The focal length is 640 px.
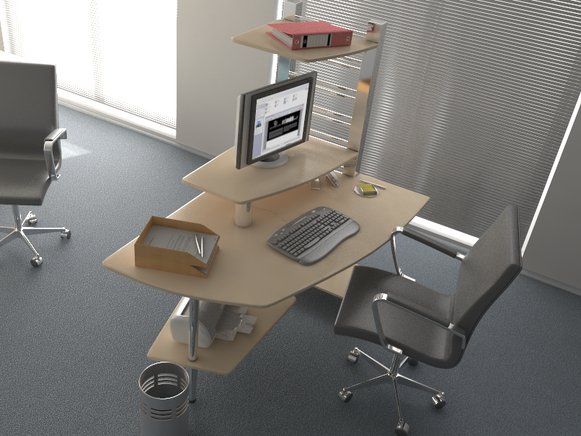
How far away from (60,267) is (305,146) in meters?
1.62

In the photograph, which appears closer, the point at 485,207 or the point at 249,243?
the point at 249,243

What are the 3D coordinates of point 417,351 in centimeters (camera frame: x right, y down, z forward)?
(55, 57, 273)

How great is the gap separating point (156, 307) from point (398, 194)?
1.47 metres

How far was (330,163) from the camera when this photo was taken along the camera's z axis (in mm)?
3298

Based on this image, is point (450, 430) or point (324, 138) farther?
point (324, 138)

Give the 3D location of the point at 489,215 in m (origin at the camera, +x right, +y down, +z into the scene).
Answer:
(1.31, -0.01, 4.24)

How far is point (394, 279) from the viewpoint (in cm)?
310

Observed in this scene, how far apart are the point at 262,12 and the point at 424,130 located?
134 cm

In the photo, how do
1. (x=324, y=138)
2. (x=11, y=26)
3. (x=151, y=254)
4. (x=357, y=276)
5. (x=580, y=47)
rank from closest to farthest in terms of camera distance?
(x=151, y=254) → (x=357, y=276) → (x=580, y=47) → (x=324, y=138) → (x=11, y=26)

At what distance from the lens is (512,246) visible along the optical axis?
2509 mm

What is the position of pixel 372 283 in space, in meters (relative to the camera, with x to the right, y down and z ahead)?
(0.39, 0.31, 3.04)

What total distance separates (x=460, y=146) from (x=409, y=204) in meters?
1.01

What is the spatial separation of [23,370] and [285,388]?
1279 mm

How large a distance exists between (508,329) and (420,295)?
958 millimetres

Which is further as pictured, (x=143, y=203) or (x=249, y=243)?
(x=143, y=203)

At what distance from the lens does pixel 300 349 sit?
11.1 ft

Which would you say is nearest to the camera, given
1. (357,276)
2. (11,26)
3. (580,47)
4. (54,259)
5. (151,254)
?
(151,254)

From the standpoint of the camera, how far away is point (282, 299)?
2.59 meters

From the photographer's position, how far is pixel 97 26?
17.0 ft

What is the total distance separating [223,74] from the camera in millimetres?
4715

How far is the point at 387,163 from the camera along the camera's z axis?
14.6 ft

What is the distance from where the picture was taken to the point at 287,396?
10.2ft
